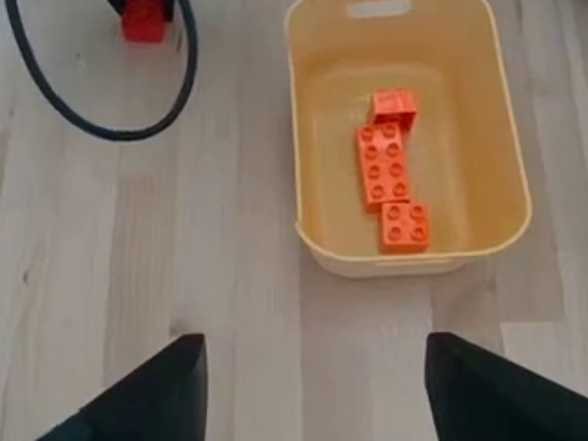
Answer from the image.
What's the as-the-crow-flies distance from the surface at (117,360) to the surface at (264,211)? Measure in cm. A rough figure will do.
about 16 cm

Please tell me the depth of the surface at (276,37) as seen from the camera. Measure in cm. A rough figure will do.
about 52 cm

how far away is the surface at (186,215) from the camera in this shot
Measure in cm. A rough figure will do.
about 45 cm

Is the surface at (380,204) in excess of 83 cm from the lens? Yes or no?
no

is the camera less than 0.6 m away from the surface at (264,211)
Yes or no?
yes

